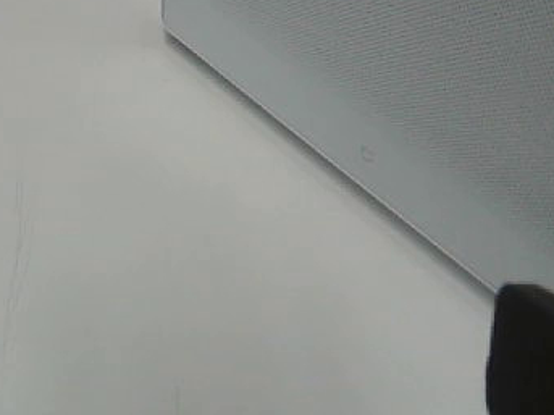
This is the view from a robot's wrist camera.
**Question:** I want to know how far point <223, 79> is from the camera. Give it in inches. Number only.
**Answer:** 20.9

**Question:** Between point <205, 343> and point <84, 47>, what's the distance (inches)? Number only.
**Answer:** 9.4

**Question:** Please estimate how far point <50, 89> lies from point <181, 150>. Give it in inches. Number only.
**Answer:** 3.9

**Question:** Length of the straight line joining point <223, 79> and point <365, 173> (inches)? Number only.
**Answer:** 4.9

